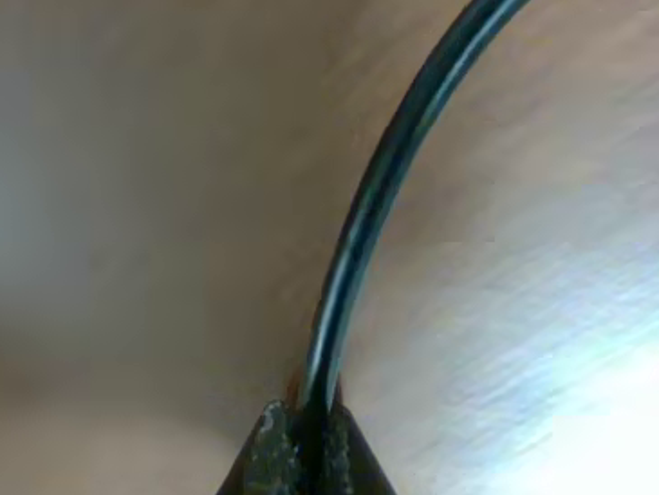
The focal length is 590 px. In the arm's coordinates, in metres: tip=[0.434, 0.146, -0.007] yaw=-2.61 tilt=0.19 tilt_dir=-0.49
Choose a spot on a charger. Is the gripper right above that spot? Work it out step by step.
Charger: pixel (416, 140)
Going straight down, the gripper lands at: (317, 420)
Gap right in the picture ≈ 0.014 m
Gap up in the picture ≈ 0.047 m
Picture right, in the arm's axes = (cos(yaw), sin(yaw)) = (cos(-2.61), sin(-2.61)) = (-0.862, -0.507)
Picture up, in the arm's axes = (-sin(yaw), cos(yaw)) = (0.507, -0.862)
Move = gap right * picture right + gap up * picture up = 0.014 * (-0.862, -0.507) + 0.047 * (0.507, -0.862) = (0.012, -0.048) m
Target = tip + move = (0.434, 0.146) + (0.012, -0.048) = (0.446, 0.098) m
Distance to move = sqrt(0.012^2 + (-0.048)^2) = 0.049 m
Lined up (within 0.02 m)? 0.049 >= 0.02, so no
